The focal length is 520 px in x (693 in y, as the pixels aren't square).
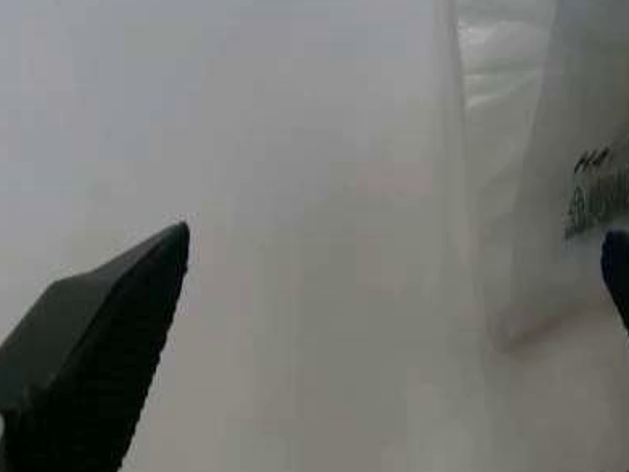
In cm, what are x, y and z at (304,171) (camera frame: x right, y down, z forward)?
(-0.7, -4.1, 44.9)

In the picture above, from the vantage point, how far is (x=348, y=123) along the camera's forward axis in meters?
0.445

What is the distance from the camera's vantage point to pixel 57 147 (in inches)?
16.67

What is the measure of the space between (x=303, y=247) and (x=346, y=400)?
4.85 inches

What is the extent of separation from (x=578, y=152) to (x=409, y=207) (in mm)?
154

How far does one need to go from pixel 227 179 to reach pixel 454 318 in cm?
23.3

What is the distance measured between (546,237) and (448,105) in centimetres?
12.8

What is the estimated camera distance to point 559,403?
0.530 m

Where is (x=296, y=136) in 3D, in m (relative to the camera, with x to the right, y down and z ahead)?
(-0.014, -0.063, 0.442)

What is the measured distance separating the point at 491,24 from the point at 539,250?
0.159 metres

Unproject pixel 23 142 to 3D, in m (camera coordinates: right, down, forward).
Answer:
(-0.224, -0.054, 0.420)

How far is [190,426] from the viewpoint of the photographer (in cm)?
48.6

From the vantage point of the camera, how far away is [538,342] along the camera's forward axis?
1.669 feet

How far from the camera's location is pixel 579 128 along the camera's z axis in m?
0.441

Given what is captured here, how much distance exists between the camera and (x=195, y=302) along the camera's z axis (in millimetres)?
462

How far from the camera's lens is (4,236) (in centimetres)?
43.3

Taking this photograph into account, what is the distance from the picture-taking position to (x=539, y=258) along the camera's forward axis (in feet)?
1.526

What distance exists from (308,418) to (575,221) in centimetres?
28.4
